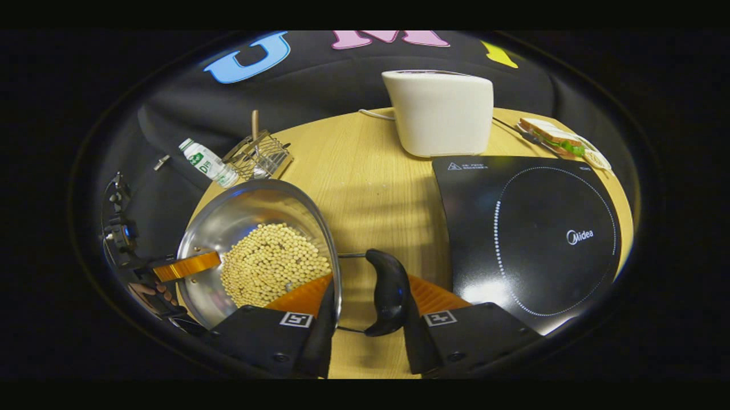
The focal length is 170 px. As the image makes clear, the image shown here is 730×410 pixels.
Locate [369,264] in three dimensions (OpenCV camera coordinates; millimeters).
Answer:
(5, 53, 171)

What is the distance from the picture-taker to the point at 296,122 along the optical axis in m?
0.505

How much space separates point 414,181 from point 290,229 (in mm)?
171

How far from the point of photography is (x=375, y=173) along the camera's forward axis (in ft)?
0.763

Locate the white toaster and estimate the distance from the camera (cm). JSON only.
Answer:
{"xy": [439, 111], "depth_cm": 14.5}

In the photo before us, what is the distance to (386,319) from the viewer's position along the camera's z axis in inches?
3.44

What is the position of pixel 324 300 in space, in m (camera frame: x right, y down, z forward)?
(-0.025, 0.057, 0.092)

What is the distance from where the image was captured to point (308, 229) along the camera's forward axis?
0.602ft

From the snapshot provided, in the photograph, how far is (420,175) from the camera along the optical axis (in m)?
0.212

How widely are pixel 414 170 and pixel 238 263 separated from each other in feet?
0.964

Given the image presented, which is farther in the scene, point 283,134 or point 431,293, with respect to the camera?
point 283,134

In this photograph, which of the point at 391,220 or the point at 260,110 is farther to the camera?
the point at 260,110

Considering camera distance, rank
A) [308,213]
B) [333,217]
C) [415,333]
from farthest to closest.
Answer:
[333,217] > [308,213] > [415,333]

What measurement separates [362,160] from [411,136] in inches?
3.48

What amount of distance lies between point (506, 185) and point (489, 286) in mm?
117

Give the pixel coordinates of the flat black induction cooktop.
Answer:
[530,227]

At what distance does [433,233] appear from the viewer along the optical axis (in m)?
0.169

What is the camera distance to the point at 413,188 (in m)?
0.204

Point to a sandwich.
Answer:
(555, 139)

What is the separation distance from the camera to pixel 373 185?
0.223m
